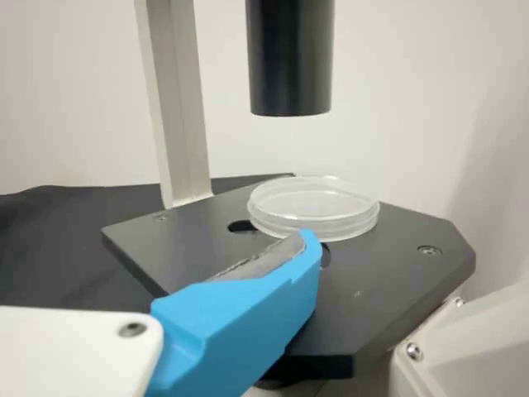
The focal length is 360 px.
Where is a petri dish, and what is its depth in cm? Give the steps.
Position in the image: (326, 204)
Edge pixels: (247, 205), (378, 211)
Size in pixels = √((378 − 247)² + (211 − 205)²) = 131 px
Actual size ≈ 8.1 cm
Distance from the camera = focal length × actual size ÷ size in pixels = 360 × 8.1 ÷ 131 = 22.3 cm
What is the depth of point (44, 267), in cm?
56.4
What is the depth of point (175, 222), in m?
0.246
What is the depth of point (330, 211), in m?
0.230
